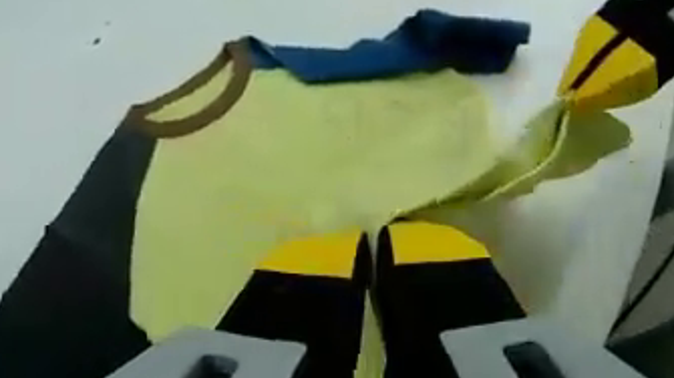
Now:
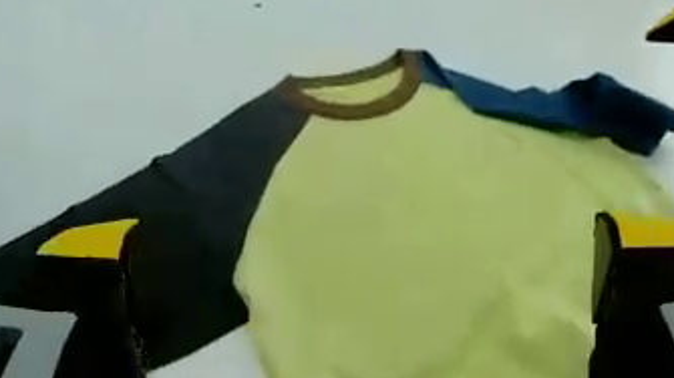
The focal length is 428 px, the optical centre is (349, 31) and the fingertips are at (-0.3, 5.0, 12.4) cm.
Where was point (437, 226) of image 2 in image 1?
[287, 209]
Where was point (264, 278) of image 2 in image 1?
[153, 306]
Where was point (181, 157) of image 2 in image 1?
[66, 217]
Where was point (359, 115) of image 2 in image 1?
[199, 124]
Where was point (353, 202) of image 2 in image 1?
[208, 210]
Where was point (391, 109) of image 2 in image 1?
[227, 107]
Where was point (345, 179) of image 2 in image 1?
[197, 191]
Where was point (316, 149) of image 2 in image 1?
[168, 170]
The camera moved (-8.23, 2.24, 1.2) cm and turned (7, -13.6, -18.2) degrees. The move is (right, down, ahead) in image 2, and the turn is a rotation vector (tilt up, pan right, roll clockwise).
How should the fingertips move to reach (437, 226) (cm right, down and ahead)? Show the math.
Same point in image 1: (287, 209)
Lens distortion: too large to triangulate
Estimated depth ≈ 26.6 cm
Right of the camera ≈ 6.0 cm
Down from the camera ≈ 13.3 cm
Offset = (right, down, depth) − fingertips = (6.0, 13.3, 26.6) − (-0.3, 5.0, 12.4) = (6.3, 8.3, 14.2) cm
Would closing now pinch that exact spot? no
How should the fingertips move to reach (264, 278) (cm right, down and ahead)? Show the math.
Same point in image 1: (153, 306)
Lens distortion: too large to triangulate
Estimated depth ≈ 21.7 cm
Right of the camera ≈ -5.0 cm
Down from the camera ≈ 14.5 cm
Offset = (right, down, depth) − fingertips = (-5.0, 14.5, 21.7) − (-0.3, 5.0, 12.4) = (-4.7, 9.5, 9.3) cm
Would closing now pinch that exact spot? no
